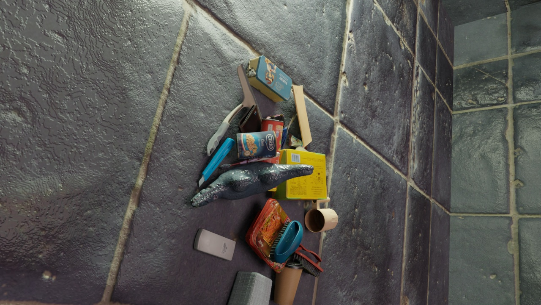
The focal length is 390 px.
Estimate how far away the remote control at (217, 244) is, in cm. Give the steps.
Edges: (195, 237), (234, 250)
Physical size across the line of sight ≈ 11.2 cm
Apparent size = √((234 − 195)² + (250 − 237)²) = 41 px
Depth = focal length × physical size ÷ apparent size = 390 × 11.2 ÷ 41 = 106.5 cm
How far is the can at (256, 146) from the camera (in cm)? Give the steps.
Edges: (237, 146), (276, 143)
Physical size across the line of sight ≈ 11.2 cm
Apparent size = √((276 − 237)² + (146 − 143)²) = 39 px
Depth = focal length × physical size ÷ apparent size = 390 × 11.2 ÷ 39 = 112.0 cm
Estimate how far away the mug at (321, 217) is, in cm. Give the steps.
Edges: (321, 199), (321, 232)
Physical size across the line of sight ≈ 11.8 cm
Apparent size = 232 − 199 = 33 px
Depth = focal length × physical size ÷ apparent size = 390 × 11.8 ÷ 33 = 139.5 cm
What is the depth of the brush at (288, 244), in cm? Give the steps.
Edges: (300, 222), (274, 262)
Physical size across the line of sight ≈ 13.7 cm
Apparent size = √((300 − 274)² + (262 − 222)²) = 48 px
Depth = focal length × physical size ÷ apparent size = 390 × 13.7 ÷ 48 = 111.3 cm
